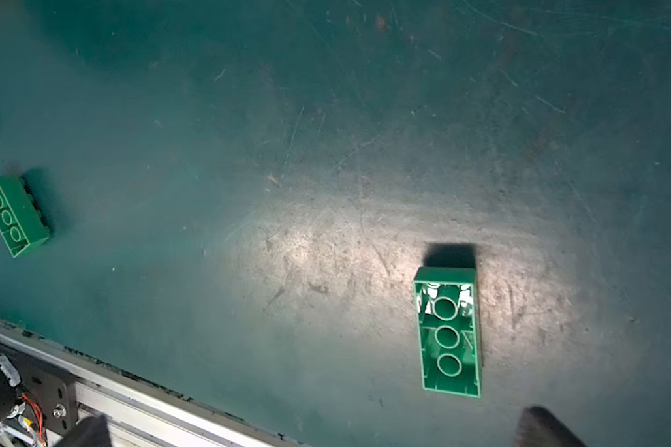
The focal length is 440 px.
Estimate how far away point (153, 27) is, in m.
0.307
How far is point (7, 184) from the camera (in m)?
0.385
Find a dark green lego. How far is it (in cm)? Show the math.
Location: (444, 286)
Endpoints: (444, 267), (451, 393)
Size in the image = √((451 − 444)² + (393 − 267)²) = 126 px
Real size ≈ 6.8 cm
Depth = focal length × real size ÷ size in the image = 440 × 6.8 ÷ 126 = 23.7 cm
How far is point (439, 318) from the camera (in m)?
0.249
